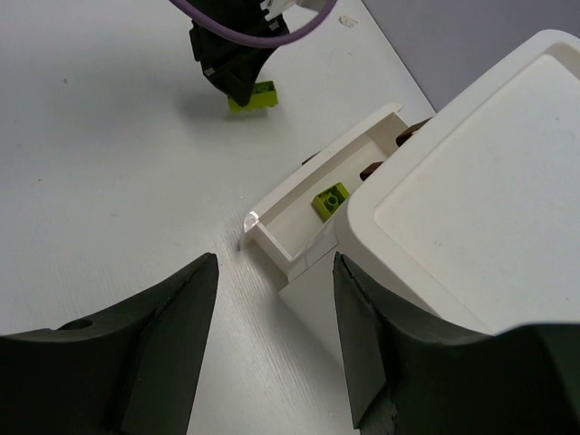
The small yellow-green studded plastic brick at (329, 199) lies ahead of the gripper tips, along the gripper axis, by 9.0 in.
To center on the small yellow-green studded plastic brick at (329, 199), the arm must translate right.
